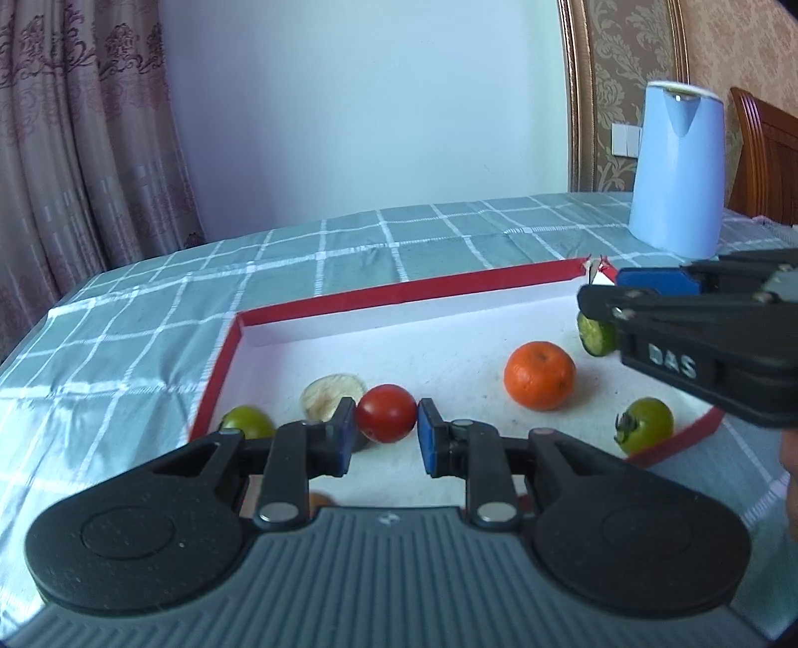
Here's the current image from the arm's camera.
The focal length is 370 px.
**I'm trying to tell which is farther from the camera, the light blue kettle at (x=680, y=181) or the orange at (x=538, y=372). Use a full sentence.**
Comparing the orange at (x=538, y=372) and the light blue kettle at (x=680, y=181), the more distant object is the light blue kettle.

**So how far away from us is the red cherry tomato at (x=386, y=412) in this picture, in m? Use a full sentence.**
The distance between the lens and the red cherry tomato at (x=386, y=412) is 0.14 m.

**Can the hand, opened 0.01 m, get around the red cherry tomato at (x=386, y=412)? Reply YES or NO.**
NO.

